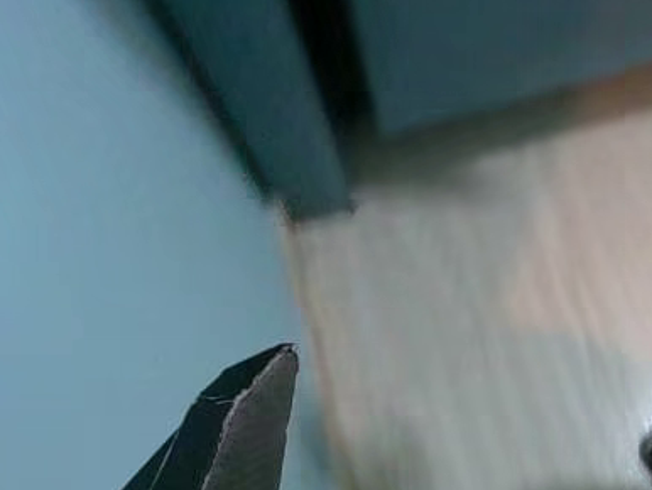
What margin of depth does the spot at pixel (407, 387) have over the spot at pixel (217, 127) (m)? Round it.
0.10
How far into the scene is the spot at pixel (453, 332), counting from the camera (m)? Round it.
0.72
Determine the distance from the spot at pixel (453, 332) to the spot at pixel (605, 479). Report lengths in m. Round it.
0.21
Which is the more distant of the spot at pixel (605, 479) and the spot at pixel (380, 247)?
spot at pixel (380, 247)
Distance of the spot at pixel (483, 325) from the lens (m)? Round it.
0.71
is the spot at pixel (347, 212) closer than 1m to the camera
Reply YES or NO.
YES
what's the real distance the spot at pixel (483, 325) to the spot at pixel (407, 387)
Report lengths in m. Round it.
0.11
